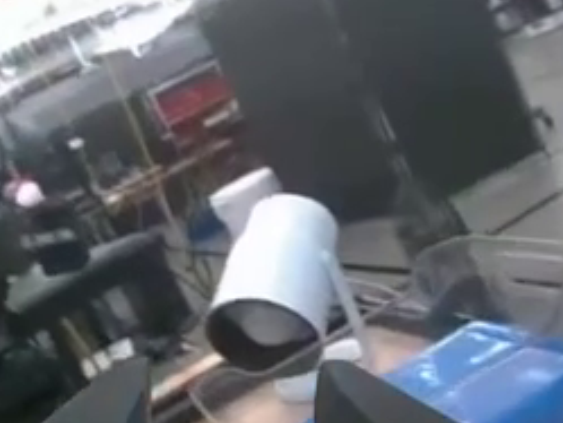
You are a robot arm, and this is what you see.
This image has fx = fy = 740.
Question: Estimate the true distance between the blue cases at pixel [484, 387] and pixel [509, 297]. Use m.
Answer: It comes to 0.11 m.

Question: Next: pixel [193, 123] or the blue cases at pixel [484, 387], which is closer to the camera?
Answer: That's the blue cases at pixel [484, 387].

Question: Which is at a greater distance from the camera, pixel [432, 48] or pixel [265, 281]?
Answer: Pixel [432, 48] is more distant.

